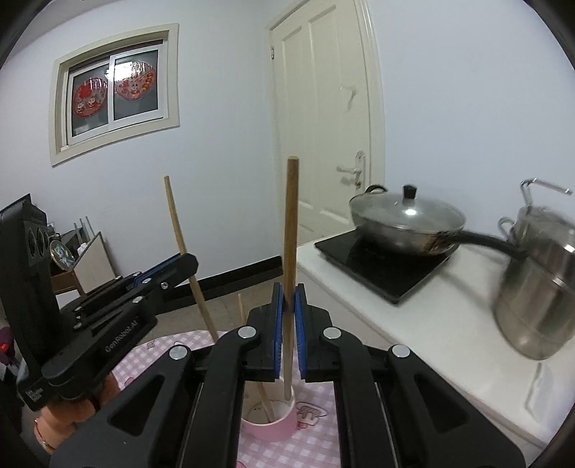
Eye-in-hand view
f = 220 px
In the depth comparison of the spot at pixel (401,336) and the black induction hob near (381,263), the closer one is the spot at pixel (401,336).
From the viewpoint of this photo, the spot at pixel (374,355) is 7 centimeters away.
The distance separating the black induction hob near (381,263) and the white counter near (424,324) is roughly 18 centimeters.
The spot at pixel (299,120) sits 122 centimeters from the camera.
Between the white counter near (424,324) and the spot at pixel (252,71), the nearer to the camera turns out to be the white counter near (424,324).
Between the spot at pixel (392,310) and the spot at pixel (196,107), the distance is 157 centimeters.
The spot at pixel (196,107) lies at roughly 125 centimeters from the camera.
